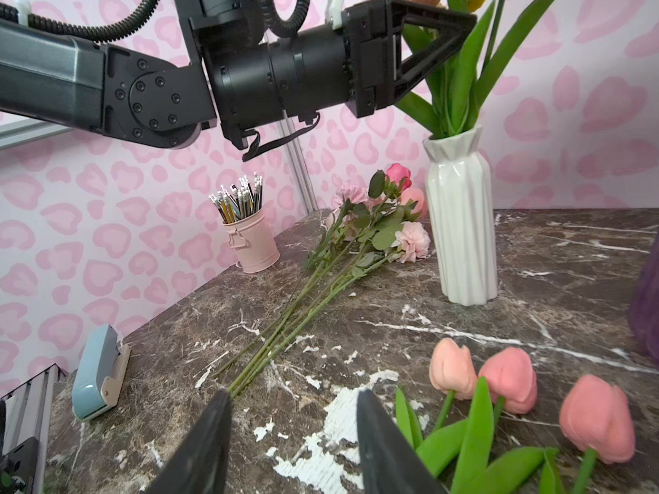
Centring the white ribbed vase horizontally in the photo means moving it to the left.
The answer for where the white ribbed vase is vertically in the image relative to the pale blue stapler is up.
The side of the image the pale blue stapler must move toward to reach the white ribbed vase is the right.
